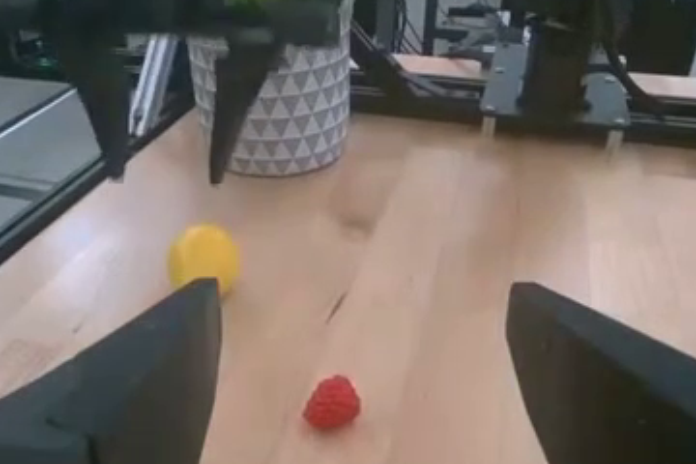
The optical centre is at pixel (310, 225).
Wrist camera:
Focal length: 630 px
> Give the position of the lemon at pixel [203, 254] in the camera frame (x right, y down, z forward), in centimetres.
(-6.0, 2.2, 36.5)
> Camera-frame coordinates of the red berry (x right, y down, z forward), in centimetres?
(1.2, 9.0, 29.5)
